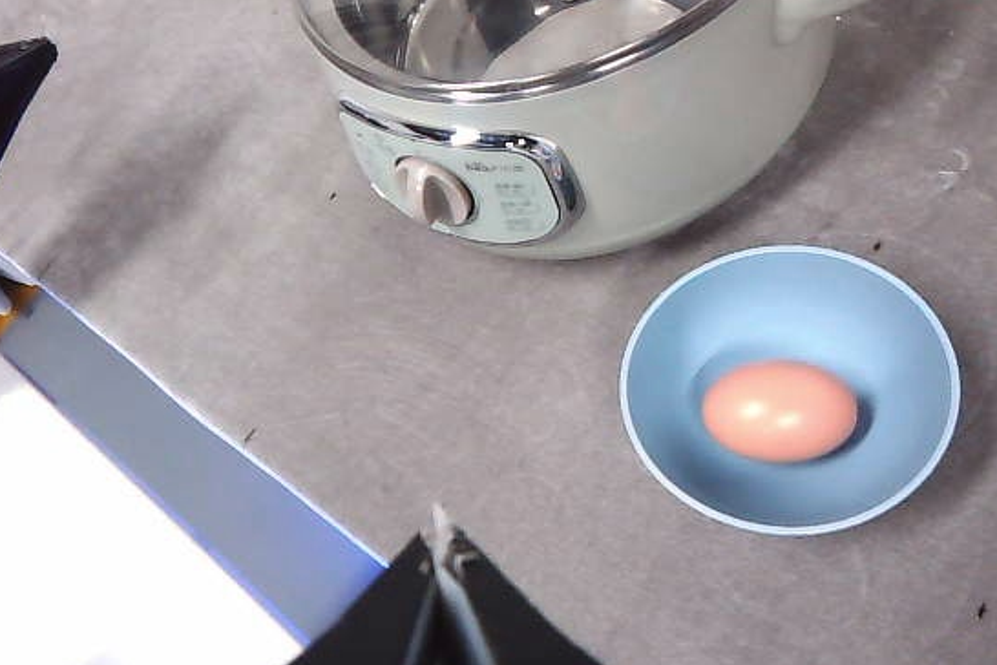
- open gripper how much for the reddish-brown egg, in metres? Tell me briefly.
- Just about 0.042 m.
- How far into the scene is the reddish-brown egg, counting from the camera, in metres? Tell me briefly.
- The camera is 0.332 m from the reddish-brown egg.
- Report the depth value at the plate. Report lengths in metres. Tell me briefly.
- About 0.359 m.
